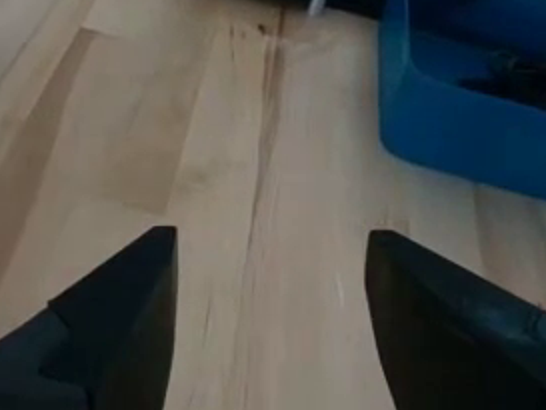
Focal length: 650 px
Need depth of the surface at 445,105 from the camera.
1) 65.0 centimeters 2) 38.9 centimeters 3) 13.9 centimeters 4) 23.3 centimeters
2
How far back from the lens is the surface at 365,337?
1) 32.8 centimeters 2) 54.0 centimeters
1
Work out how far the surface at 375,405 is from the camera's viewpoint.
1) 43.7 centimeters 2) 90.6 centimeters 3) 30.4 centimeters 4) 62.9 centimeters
3
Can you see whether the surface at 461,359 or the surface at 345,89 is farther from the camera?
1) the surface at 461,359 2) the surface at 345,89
2
